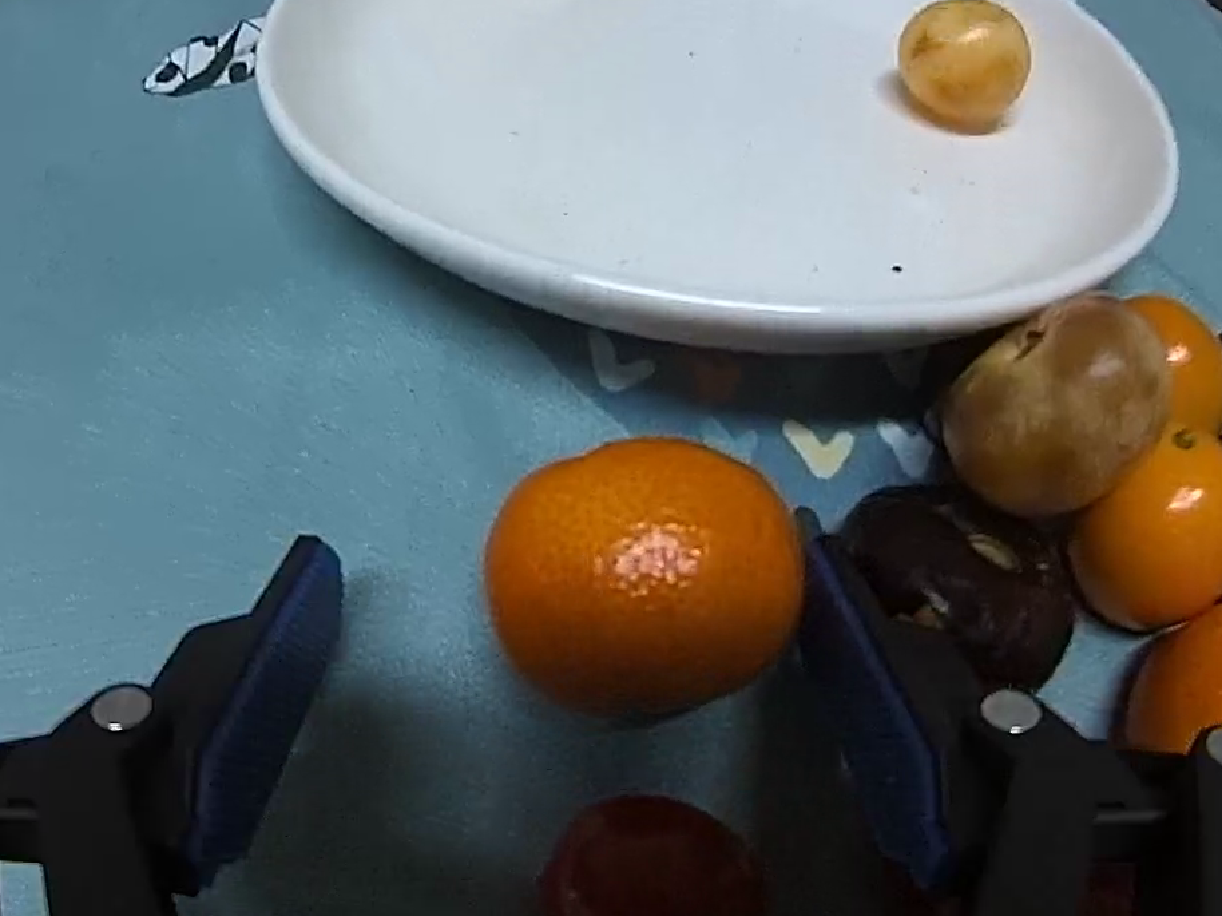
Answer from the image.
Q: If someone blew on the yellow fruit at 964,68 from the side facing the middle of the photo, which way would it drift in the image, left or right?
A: right
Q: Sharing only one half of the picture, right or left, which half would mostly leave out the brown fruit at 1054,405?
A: left
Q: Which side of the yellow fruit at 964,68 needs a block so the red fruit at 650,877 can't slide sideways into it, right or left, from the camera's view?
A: left
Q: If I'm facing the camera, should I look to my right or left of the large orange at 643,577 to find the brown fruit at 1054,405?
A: left
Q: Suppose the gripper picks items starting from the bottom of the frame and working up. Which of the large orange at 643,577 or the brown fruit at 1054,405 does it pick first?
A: the large orange
